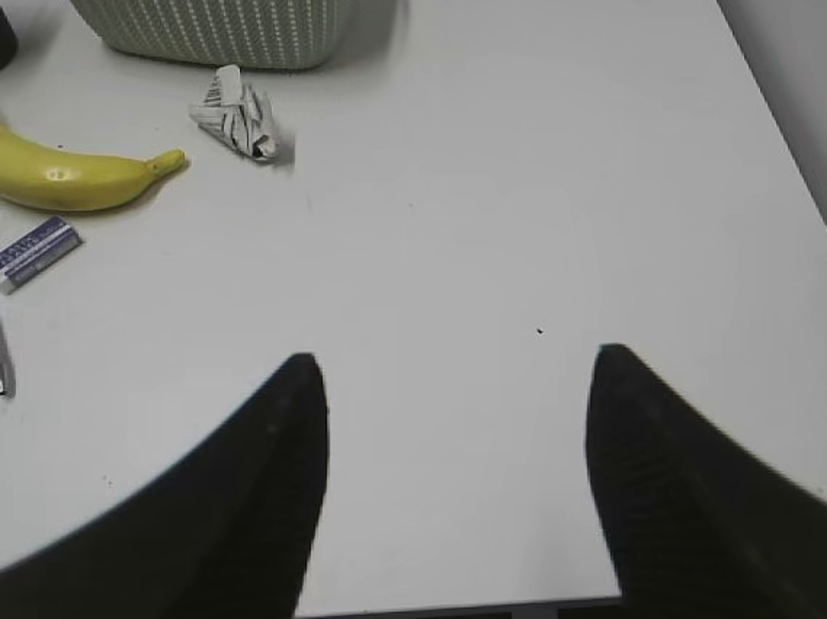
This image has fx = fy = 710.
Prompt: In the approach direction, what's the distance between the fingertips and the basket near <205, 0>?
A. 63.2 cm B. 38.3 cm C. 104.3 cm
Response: B

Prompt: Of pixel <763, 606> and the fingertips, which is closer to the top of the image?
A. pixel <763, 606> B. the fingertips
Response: B

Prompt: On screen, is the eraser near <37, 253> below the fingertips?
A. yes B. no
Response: B

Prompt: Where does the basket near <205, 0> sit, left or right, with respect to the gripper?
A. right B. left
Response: B

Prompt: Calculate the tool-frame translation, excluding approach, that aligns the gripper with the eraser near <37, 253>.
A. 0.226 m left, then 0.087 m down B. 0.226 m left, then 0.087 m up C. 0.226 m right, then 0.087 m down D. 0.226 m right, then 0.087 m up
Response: A

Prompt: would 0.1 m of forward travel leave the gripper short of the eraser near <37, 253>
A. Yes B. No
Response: A

